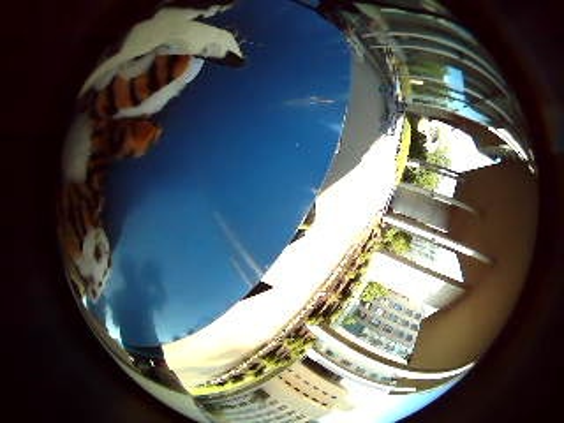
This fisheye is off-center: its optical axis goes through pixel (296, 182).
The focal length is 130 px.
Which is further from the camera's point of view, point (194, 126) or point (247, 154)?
point (247, 154)

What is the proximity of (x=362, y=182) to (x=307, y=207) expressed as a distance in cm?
321.1

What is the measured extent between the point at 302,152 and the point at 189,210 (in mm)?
168

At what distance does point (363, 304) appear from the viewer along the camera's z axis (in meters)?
5.667

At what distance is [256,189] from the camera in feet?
0.531

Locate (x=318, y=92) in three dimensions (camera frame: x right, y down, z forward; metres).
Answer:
(0.038, -0.166, 0.182)

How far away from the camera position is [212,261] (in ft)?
0.461

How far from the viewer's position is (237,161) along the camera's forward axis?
13.3 cm

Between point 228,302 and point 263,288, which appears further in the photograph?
point 263,288

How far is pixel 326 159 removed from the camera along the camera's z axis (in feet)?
0.847

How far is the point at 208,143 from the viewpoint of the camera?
106mm

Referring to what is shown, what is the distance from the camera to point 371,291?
5.838 meters

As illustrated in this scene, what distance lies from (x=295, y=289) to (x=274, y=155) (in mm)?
2804

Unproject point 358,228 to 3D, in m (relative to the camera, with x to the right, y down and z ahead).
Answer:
(2.161, 1.177, 4.181)

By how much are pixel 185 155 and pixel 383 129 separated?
4.826 meters

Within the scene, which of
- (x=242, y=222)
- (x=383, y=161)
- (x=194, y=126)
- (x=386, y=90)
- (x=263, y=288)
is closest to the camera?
(x=194, y=126)

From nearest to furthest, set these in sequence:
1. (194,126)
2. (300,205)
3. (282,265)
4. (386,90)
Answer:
(194,126) → (300,205) → (282,265) → (386,90)

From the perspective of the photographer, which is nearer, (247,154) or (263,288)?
(247,154)

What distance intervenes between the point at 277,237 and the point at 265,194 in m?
0.085

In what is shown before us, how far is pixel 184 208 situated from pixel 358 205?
371.6 centimetres

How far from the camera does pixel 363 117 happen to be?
2.109 metres

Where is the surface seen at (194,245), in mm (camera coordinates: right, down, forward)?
(-113, 58, 120)

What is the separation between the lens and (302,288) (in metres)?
2.465
